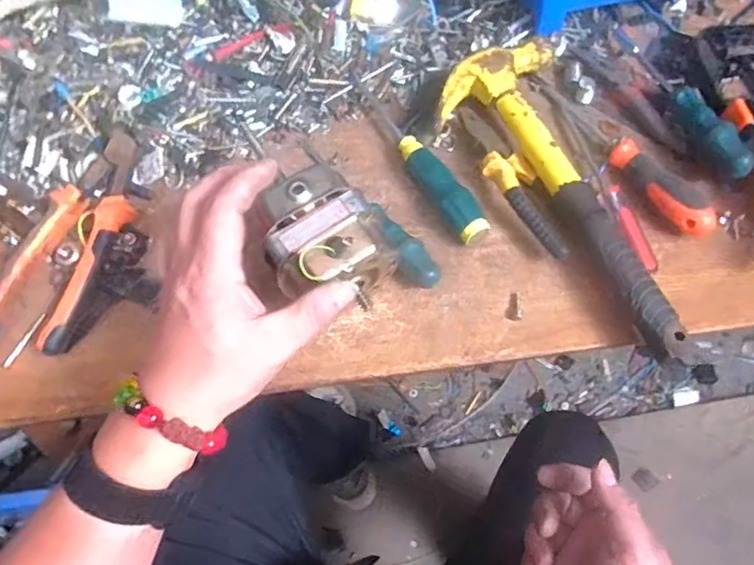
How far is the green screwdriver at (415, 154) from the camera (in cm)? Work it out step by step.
Edges: (351, 76), (484, 235)
True size across the line of sight ≈ 17.5 cm
Apparent size = √((484 - 351)² + (235 - 76)²) = 207 px
Focal length ≈ 550 px
Distance = focal length · true size / apparent size = 550 · 17.5 / 207 = 46.5 cm
